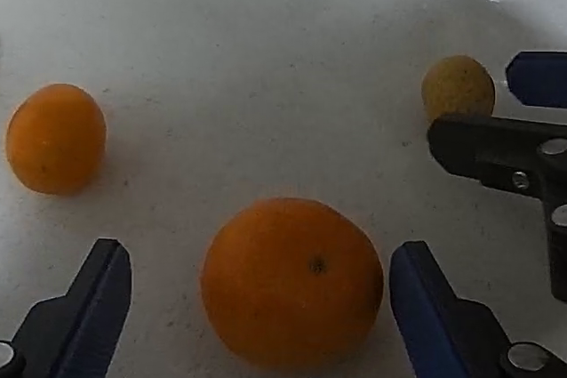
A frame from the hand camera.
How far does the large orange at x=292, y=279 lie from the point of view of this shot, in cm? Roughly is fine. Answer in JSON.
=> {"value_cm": 11}
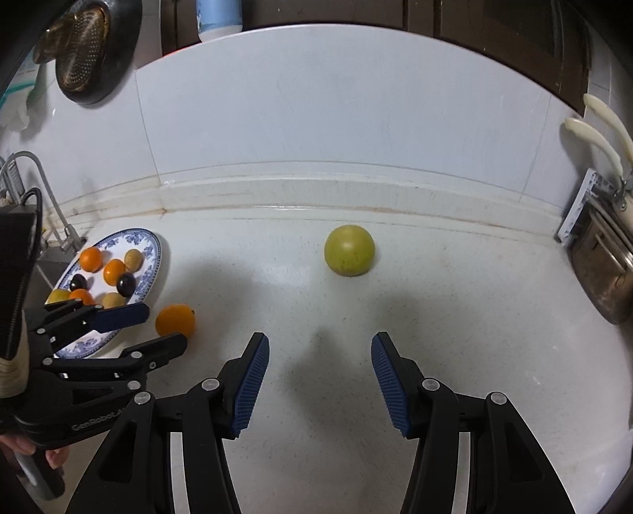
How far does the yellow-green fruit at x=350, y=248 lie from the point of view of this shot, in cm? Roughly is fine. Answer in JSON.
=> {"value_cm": 21}
